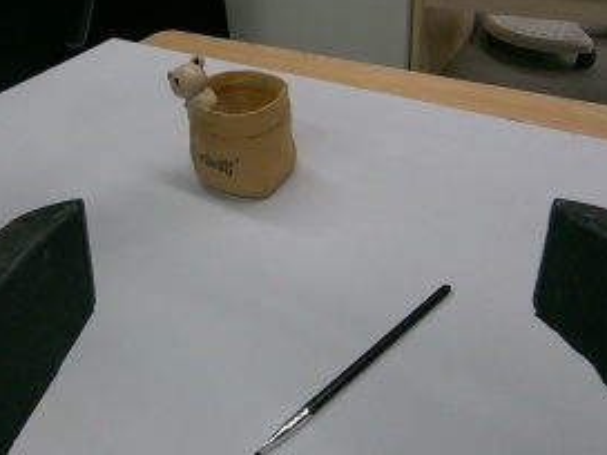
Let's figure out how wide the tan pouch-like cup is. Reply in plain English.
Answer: Maybe 7.8 centimeters.
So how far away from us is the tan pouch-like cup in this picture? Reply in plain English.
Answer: It's roughly 34.0 centimeters from the lens.
